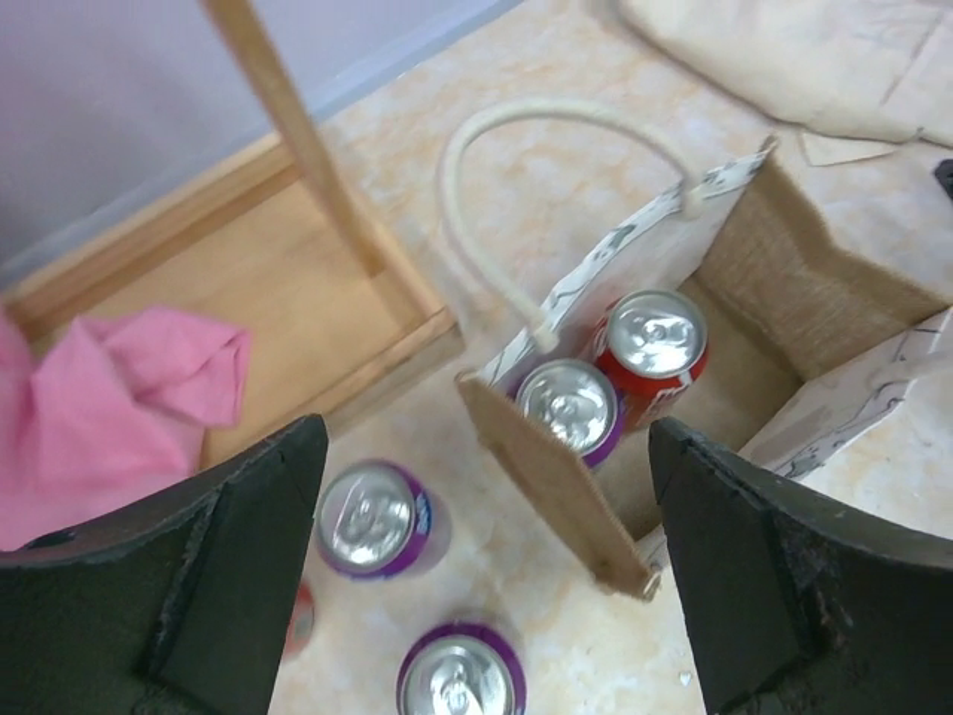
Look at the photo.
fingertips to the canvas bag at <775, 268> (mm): 273
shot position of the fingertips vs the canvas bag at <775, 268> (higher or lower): lower
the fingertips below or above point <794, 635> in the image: above
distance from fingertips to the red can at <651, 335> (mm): 198
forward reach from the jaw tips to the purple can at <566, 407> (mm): 100
